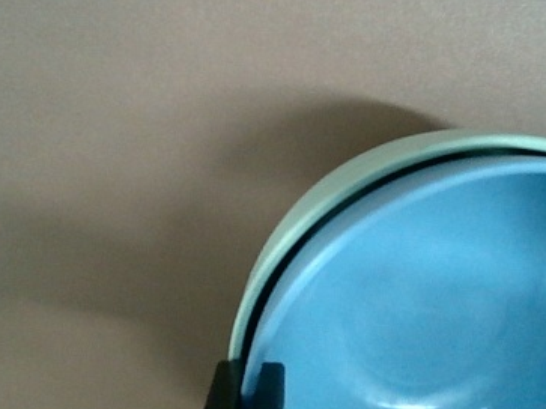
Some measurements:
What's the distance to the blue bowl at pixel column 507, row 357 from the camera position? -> Maybe 0.193m.
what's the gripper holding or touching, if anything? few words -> the rims of the nested bowls
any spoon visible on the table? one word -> No
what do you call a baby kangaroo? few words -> a joey
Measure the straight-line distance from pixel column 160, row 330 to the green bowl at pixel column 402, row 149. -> Around 0.119m, point to point.
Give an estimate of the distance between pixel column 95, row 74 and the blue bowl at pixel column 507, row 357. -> It's about 0.164m.
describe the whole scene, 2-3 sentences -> A blue bowl sits inside a pale green one at the lower right, both cut off by the frame. Dark gripper fingertips are at the rims near the bottom edge. The rest is a plain beige-brown surface with soft shadows to the left of the bowls.
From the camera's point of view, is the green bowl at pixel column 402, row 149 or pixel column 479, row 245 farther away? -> Pixel column 479, row 245.
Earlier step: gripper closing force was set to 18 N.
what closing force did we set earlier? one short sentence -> The closing force was set to 18 N.
